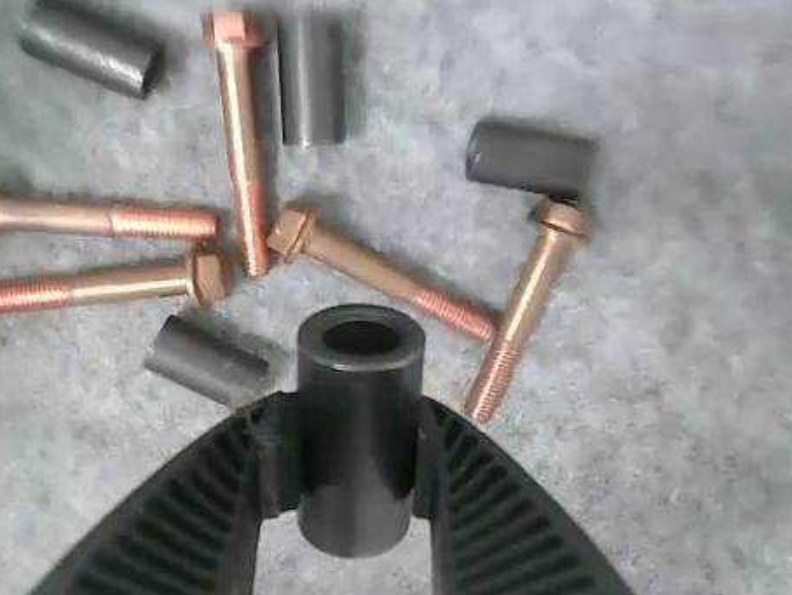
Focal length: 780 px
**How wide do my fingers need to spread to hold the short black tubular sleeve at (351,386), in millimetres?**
18mm

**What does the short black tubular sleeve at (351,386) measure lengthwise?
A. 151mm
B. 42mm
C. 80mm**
B

